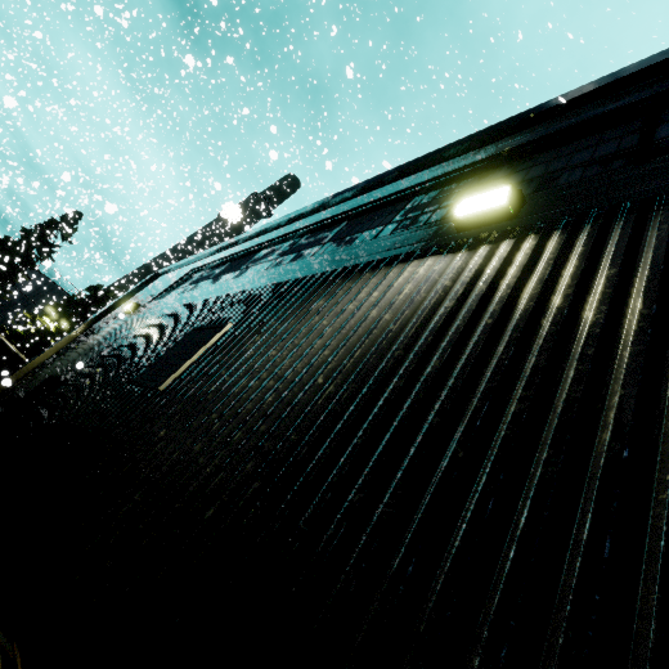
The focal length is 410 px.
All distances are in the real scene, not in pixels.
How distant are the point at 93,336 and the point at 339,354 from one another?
973cm

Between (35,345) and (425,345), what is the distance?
49022 millimetres

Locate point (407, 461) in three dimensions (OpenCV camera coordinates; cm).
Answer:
(29, 51, 168)

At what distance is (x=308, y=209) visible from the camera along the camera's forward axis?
7.63 metres

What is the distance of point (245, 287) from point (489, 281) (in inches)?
157

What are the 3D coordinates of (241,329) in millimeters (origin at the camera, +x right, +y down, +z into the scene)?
(-960, -56, 4273)

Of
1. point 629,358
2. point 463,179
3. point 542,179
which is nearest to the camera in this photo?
point 629,358

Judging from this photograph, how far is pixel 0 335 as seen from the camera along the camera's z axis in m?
35.6

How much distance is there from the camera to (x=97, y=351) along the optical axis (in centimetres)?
810

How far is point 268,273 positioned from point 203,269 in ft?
17.5

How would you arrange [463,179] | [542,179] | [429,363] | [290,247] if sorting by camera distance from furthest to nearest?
[290,247] > [463,179] > [542,179] > [429,363]

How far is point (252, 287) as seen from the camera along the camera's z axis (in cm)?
551

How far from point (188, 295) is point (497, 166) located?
18.8 ft

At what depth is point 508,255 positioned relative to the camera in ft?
8.32

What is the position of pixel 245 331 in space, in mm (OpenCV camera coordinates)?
(-898, -42, 4170)

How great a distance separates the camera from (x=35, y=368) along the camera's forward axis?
1139 centimetres

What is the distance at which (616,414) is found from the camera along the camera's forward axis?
135 cm

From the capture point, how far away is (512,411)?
1590 millimetres

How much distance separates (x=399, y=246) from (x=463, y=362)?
2.00 m

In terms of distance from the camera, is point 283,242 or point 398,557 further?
point 283,242

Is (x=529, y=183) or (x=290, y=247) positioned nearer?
(x=529, y=183)

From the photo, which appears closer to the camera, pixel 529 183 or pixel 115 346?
pixel 529 183

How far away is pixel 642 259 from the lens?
1851 mm
